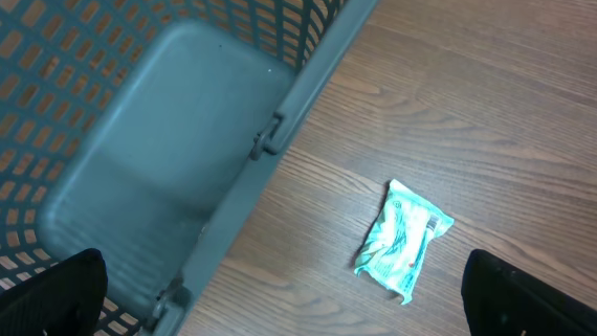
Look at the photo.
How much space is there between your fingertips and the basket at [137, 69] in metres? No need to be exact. 0.44
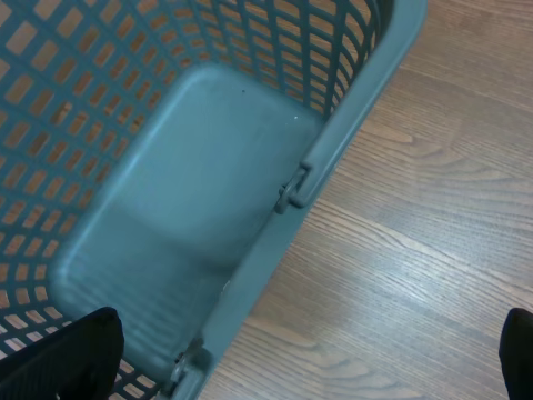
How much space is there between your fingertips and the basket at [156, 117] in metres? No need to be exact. 0.44
